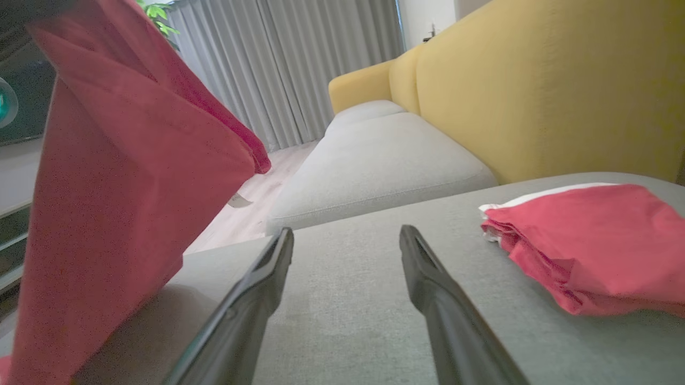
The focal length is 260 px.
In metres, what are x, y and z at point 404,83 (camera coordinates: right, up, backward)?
(0.383, 0.811, -1.625)

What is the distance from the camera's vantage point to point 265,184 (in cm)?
223.5

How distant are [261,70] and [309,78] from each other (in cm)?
61.3

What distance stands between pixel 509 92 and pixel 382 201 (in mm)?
337

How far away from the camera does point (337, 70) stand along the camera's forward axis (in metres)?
3.258

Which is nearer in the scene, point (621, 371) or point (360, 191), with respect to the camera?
point (621, 371)

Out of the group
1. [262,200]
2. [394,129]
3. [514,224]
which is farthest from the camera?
[262,200]

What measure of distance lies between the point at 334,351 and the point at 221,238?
1405mm

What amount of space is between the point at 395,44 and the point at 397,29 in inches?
5.88

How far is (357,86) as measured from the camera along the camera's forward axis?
2585 mm

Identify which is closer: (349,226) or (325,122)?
(349,226)

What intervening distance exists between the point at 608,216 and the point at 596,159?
1.182 ft

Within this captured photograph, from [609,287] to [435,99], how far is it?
1103mm

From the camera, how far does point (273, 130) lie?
11.811 feet

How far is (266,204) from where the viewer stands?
1.773 m

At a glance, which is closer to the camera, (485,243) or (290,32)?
(485,243)

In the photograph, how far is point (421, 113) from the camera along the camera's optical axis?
142.3 centimetres

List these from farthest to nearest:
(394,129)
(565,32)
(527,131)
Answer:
1. (394,129)
2. (527,131)
3. (565,32)

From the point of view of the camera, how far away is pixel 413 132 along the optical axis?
932 millimetres

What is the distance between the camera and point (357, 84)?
2.577 metres

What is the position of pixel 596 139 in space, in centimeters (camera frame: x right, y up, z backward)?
(46.0, 13.6, -46.2)

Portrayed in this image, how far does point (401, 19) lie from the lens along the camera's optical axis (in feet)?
9.269

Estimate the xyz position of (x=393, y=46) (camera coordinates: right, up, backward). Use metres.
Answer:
(0.598, 2.000, -3.119)
